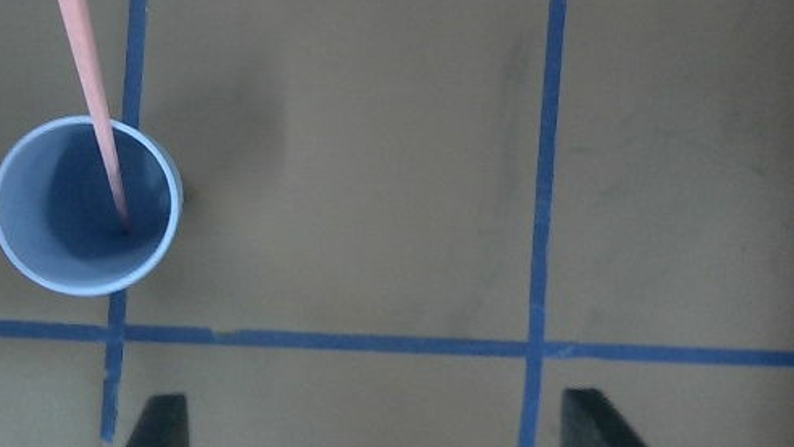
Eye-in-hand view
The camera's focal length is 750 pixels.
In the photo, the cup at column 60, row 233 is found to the left of the gripper.
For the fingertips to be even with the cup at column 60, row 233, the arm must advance 222 mm.
